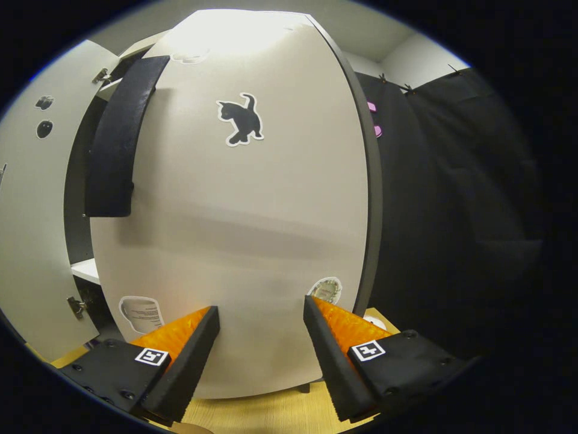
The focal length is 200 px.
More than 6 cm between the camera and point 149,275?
Yep
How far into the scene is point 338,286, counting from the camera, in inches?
The depth is 6.4 in.
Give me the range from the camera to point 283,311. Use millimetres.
147 mm or so.
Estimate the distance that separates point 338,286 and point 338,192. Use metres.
Estimated: 0.093 m.
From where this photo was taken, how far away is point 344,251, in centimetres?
That's 16.1 cm.
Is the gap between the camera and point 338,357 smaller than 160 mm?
Yep
